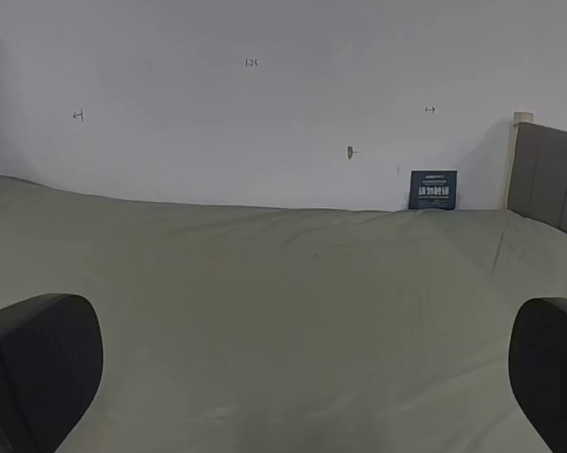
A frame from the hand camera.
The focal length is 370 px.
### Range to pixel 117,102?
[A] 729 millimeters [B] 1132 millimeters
B

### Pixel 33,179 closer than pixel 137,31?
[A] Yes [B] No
B

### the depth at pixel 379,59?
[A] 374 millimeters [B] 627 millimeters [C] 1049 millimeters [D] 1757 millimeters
C

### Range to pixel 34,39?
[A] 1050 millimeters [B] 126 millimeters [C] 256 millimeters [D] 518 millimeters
A

